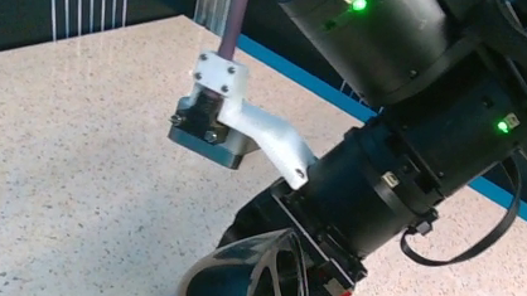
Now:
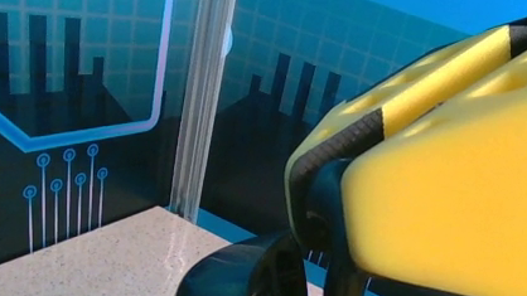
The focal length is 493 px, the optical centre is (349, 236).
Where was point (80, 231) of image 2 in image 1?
[103, 26]
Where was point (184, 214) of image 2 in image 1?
[211, 28]
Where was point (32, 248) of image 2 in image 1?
[55, 36]
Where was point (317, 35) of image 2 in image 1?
out of view
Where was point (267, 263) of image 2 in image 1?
on the gripper
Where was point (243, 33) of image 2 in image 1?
out of view
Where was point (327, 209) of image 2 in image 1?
moved
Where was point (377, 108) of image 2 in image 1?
moved
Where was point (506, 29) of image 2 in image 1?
out of view
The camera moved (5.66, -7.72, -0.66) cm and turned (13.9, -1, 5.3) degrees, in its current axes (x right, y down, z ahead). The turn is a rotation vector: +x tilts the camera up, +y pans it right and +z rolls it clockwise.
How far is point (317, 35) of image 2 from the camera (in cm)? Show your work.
Match in image 1: out of view, so can't triangulate
Depth by eye ≈ 71.2 cm
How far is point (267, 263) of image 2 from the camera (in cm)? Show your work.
Match in image 1: it moves with the camera, so can't triangulate
Depth by eye ≈ 8.1 cm
